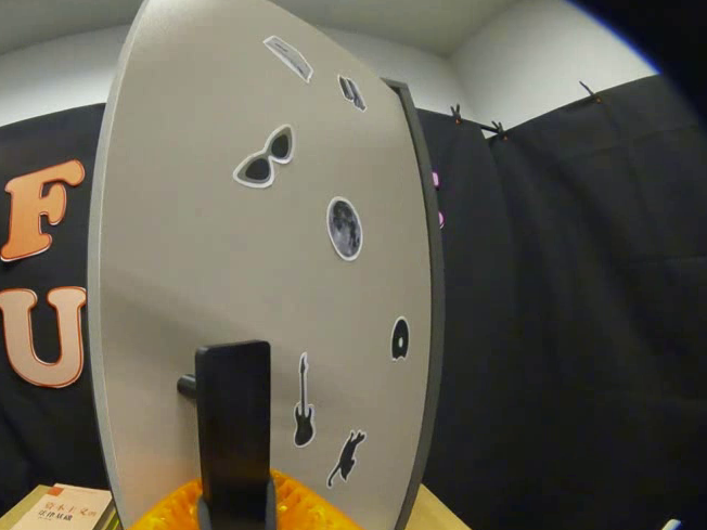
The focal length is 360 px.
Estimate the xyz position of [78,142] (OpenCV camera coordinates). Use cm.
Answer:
(-64.6, -40.9, 66.1)

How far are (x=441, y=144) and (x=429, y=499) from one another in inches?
47.83

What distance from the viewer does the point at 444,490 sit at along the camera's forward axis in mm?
964

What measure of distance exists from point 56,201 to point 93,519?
82.3cm

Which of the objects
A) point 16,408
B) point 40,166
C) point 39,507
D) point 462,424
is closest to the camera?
point 39,507

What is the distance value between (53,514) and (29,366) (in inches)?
16.35

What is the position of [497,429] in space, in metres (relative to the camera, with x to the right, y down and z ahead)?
(0.546, 0.593, 1.039)

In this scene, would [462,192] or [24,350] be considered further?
[462,192]

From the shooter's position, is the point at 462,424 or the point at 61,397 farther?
the point at 462,424

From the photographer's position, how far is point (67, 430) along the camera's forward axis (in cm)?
52.7

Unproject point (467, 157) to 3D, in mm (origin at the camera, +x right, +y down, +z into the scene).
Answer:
(436, -447, 1190)

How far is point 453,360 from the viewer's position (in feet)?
3.395

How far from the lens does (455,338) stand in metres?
1.049

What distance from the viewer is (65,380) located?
0.550 m

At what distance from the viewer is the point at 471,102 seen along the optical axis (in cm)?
150.4

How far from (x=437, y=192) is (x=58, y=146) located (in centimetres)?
111.8

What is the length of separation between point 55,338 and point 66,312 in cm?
7.7

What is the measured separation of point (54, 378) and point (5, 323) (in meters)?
0.215

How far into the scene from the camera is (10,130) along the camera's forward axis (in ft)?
2.012

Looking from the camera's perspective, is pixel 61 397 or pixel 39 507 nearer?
pixel 39 507

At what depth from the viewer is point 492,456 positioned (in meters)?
1.025

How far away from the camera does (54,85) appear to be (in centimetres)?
70.6

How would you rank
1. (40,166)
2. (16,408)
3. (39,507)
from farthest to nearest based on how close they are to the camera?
(40,166), (16,408), (39,507)
